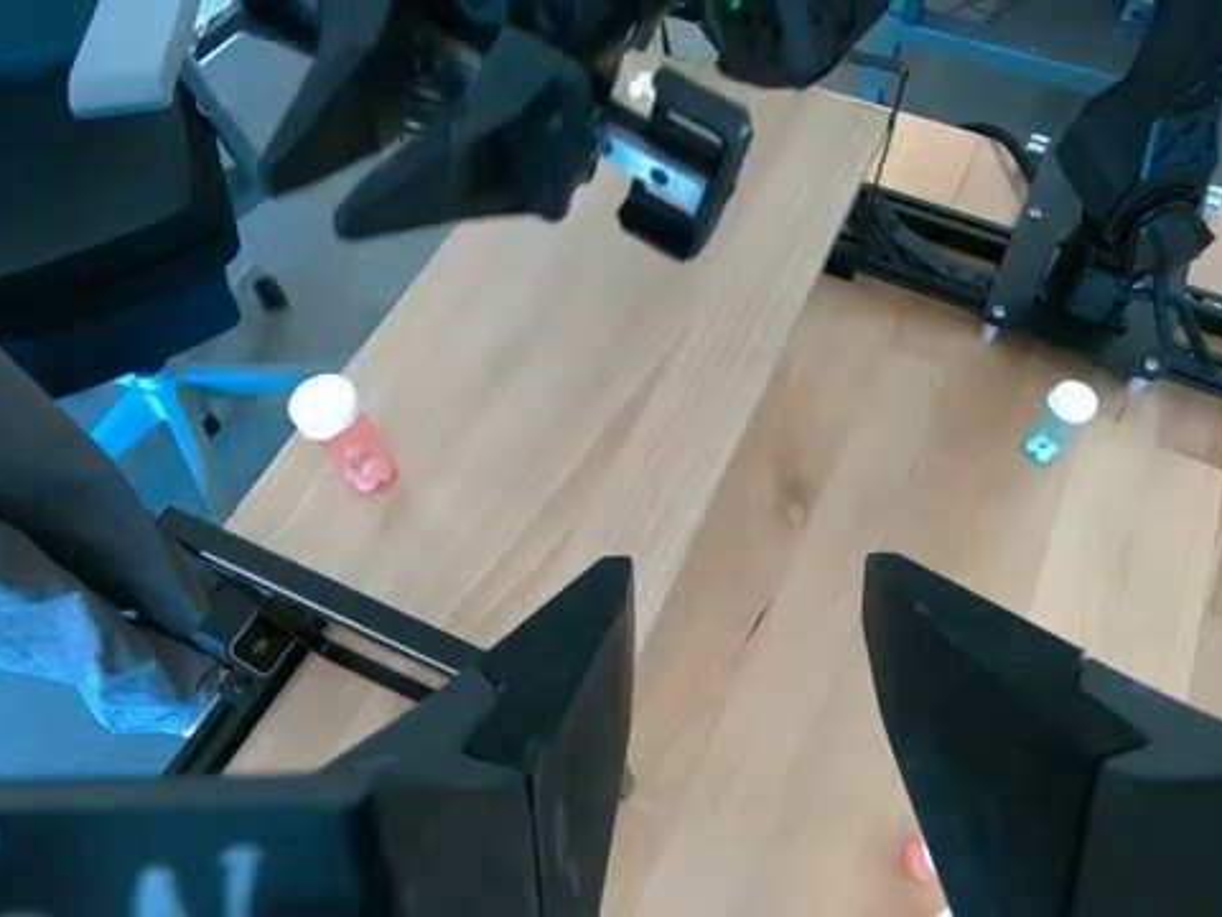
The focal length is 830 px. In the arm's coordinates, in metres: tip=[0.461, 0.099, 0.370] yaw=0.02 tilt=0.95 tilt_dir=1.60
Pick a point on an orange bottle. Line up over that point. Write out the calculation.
Orange bottle: at (344, 434)
Going straight down, the gripper lands at: (715, 893)
Offset right in the image: about -0.154 m
Offset up in the image: about 0.149 m
Image right, in the arm's axes = (cos(yaw), sin(yaw)) = (cos(0.02), sin(0.02)) = (1.000, 0.020)
Image up, in the arm's axes = (-sin(yaw), cos(yaw)) = (-0.020, 1.000)
Move = offset right * image right + offset up * image up = -0.154 * (1.000, 0.020) + 0.149 * (-0.020, 1.000) = (-0.157, 0.146) m
Target = tip + move = (0.461, 0.099) + (-0.157, 0.146) = (0.304, 0.245) m
Distance to move = sqrt((-0.157)^2 + 0.146^2) = 0.214 m
Lined up to begin with (within 0.02 m)? 0.214 >= 0.02, so no
